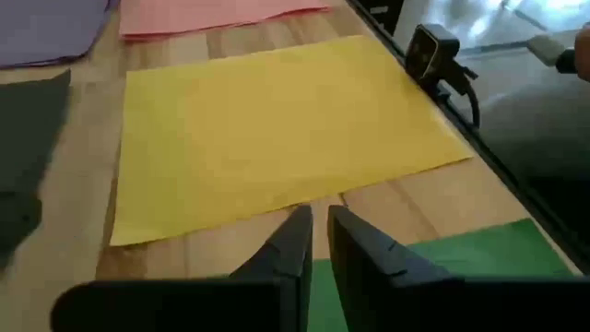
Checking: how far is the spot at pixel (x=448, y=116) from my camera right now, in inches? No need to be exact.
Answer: It's 12 inches away.
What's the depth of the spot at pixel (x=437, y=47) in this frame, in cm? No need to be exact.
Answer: That's 30 centimetres.
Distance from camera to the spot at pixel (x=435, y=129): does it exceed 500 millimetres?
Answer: No
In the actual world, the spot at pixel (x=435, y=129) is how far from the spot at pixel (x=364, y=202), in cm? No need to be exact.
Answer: I'd say 12 centimetres.
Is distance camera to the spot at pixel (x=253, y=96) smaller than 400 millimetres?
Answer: Yes
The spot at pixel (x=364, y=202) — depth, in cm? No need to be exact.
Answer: Maybe 24 centimetres.
